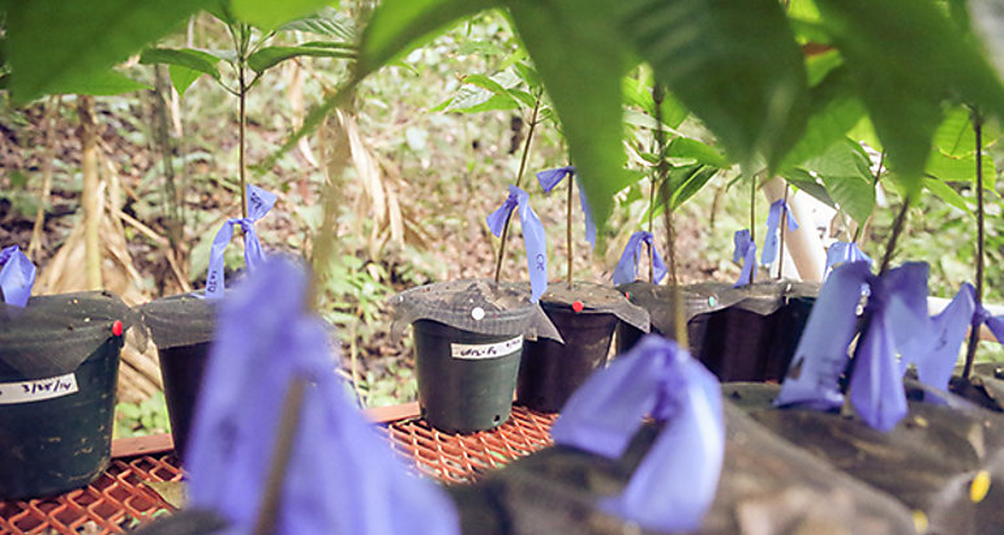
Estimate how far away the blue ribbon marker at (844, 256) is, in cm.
79.8
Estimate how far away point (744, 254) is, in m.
1.02
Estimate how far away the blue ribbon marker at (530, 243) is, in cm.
86.2
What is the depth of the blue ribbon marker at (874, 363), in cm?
33.5
